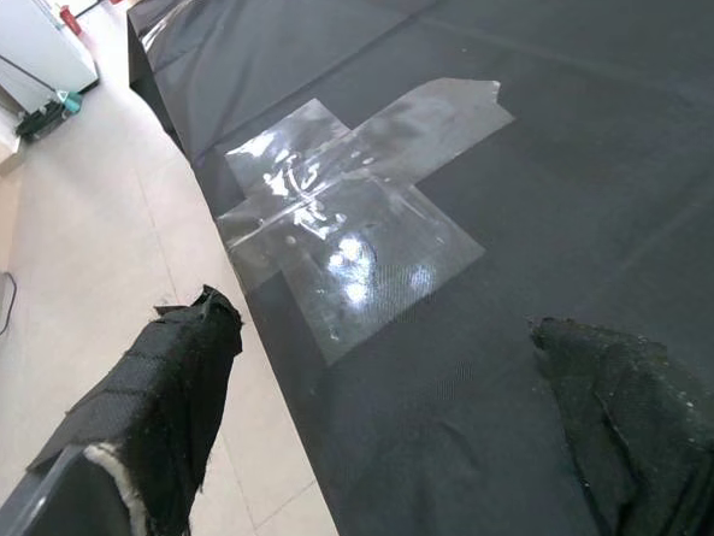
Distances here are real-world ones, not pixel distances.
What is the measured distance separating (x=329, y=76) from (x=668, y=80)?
18.2 cm

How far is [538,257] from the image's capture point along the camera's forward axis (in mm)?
151

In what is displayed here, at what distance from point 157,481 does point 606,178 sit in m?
0.155

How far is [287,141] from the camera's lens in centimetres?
26.6

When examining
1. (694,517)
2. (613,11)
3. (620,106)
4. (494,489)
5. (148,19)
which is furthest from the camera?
(148,19)

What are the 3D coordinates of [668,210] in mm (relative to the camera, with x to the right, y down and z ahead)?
(93, -17, 143)

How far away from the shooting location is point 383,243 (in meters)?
0.184

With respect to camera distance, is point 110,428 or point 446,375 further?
point 446,375

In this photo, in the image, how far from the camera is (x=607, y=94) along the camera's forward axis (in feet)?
0.605

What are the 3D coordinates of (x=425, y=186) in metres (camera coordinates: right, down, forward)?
(0.027, -0.032, 0.194)

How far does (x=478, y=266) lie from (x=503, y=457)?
0.061 meters

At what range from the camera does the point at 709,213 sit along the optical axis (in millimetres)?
137

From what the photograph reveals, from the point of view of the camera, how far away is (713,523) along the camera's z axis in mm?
59

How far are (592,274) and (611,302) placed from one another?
0.011m

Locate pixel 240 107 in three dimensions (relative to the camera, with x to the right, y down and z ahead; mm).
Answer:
(-76, -105, 320)

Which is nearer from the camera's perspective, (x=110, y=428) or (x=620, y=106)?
(x=110, y=428)

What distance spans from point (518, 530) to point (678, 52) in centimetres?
18.1

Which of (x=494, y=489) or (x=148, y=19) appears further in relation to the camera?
(x=148, y=19)

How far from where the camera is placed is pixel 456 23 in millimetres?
269

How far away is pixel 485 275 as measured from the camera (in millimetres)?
155

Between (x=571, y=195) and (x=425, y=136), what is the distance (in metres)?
0.076

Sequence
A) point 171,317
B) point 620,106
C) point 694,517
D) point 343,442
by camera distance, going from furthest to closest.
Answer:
point 620,106 → point 343,442 → point 171,317 → point 694,517

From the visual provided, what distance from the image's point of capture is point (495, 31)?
0.247 metres
